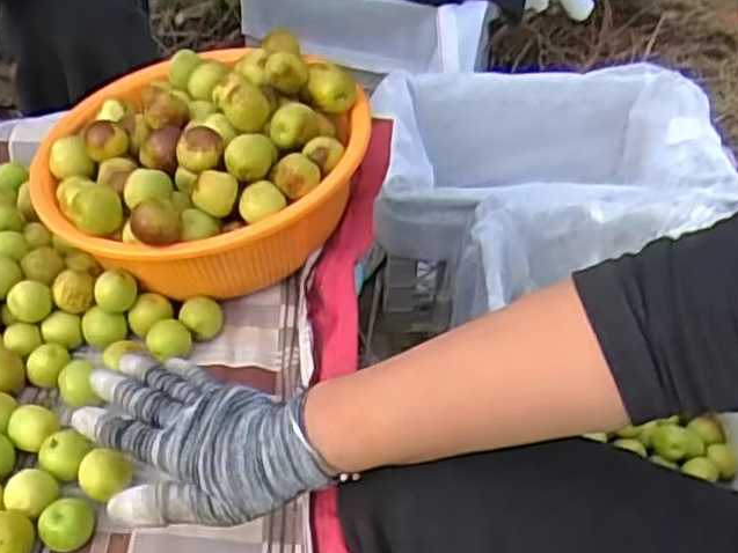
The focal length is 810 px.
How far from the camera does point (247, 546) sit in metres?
0.47

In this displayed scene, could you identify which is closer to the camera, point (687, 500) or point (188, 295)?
point (687, 500)

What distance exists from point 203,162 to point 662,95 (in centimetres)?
82.2

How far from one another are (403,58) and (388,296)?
1.959 ft

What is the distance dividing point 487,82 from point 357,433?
85.4cm

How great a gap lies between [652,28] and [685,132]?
0.78 meters

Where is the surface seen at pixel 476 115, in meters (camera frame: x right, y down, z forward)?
(0.151, -0.228, 1.179)

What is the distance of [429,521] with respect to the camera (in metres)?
0.43

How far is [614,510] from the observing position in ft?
1.39

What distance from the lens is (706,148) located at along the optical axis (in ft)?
3.43

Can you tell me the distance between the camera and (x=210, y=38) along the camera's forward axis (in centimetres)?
190.5

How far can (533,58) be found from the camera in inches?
65.26

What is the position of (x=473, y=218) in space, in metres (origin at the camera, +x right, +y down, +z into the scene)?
(0.119, -0.066, 0.943)

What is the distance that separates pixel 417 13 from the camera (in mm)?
1415

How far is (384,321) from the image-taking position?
43.91 inches

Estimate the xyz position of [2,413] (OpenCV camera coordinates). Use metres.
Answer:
(-0.243, 0.091, 0.517)

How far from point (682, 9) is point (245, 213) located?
1547mm

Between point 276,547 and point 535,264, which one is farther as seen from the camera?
point 535,264

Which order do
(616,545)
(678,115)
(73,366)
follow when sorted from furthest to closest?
(678,115)
(73,366)
(616,545)

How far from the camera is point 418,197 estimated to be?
96.1 centimetres

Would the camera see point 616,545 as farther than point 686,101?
No

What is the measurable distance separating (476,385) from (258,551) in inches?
7.17

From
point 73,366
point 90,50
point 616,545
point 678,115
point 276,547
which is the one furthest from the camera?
point 678,115
